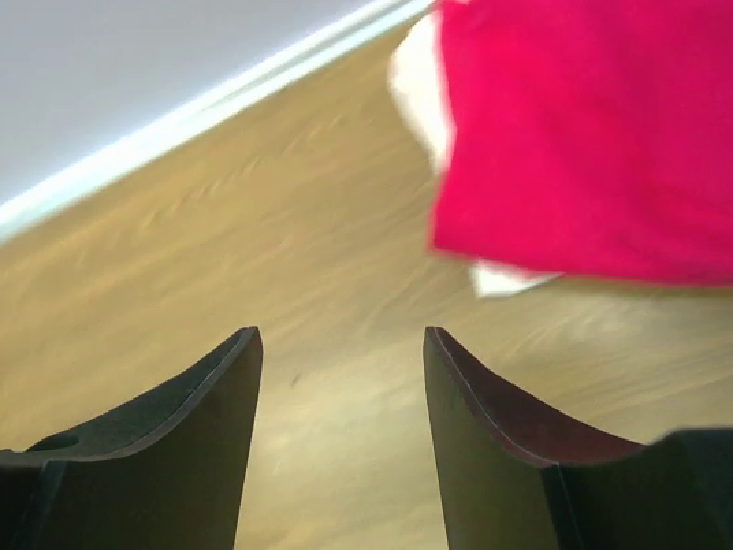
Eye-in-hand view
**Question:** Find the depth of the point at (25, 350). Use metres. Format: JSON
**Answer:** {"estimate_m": 0.583}

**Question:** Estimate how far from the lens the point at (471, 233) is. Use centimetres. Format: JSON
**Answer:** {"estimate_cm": 33.8}

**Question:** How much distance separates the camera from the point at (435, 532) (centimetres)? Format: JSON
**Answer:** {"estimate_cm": 40.3}

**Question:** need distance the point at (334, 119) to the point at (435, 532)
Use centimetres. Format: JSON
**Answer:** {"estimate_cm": 34.9}

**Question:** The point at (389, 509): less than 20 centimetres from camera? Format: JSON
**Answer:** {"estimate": false}

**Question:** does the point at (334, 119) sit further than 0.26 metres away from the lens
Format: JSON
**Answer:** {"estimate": true}

